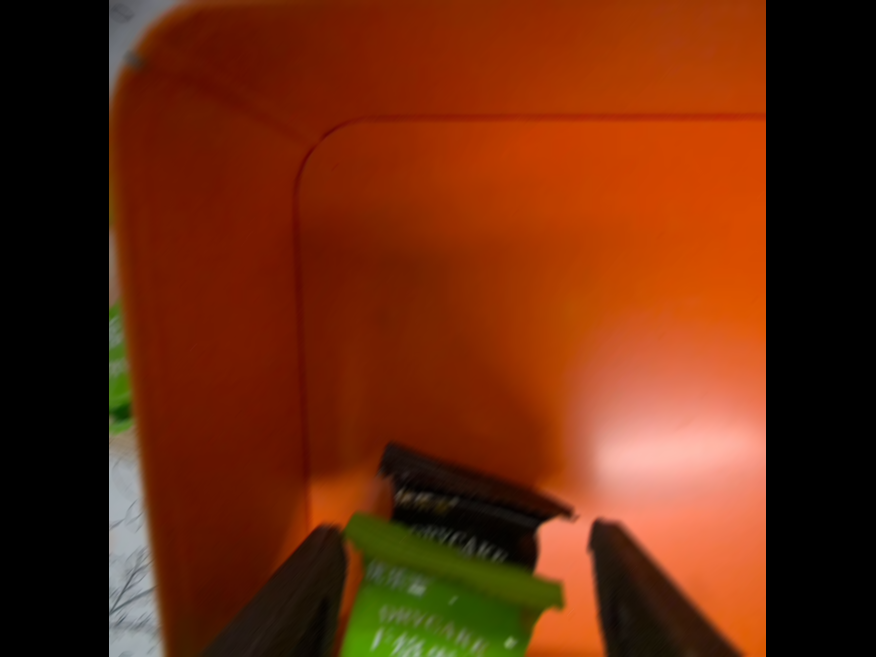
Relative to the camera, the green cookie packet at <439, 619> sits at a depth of 9 cm.
